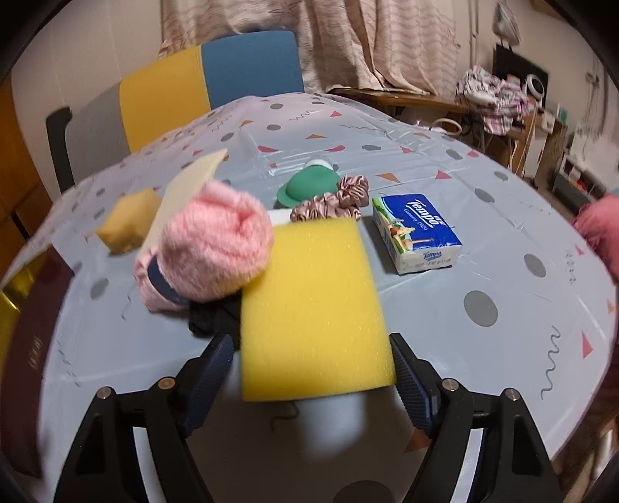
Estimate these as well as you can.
Estimate the distance between the camera and the surface at (464, 394). Give it in cm.
6.3 cm
At which pixel can you see a green cap, and how far away, in cm? If it isn't there, say "missing".
(307, 188), 21.0 cm
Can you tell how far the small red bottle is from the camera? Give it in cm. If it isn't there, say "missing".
missing
At which pixel can you see a yellow sponge, and how far away, in cm? If it isn't there, say "missing".
(313, 309), 11.0 cm
I'd like the distance from the camera to the Tempo tissue pack. Give it in cm. If it isn't there, say "missing".
16.0 cm
